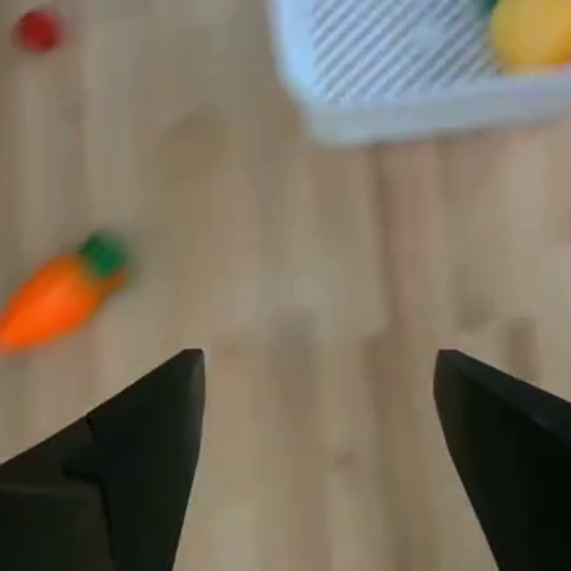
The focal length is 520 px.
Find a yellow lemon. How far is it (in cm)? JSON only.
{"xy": [543, 29], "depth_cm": 29.8}
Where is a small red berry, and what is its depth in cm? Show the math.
Pixel: (38, 26)
Edges: (15, 30), (62, 30)
Apparent span = 62 − 15 = 47 px
Physical span ≈ 2.9 cm
Depth = focal length × physical span / apparent span = 520 × 2.9 / 47 = 32.1 cm
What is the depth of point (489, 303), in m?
0.31
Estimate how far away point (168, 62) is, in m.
0.34
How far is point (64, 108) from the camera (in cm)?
33.9
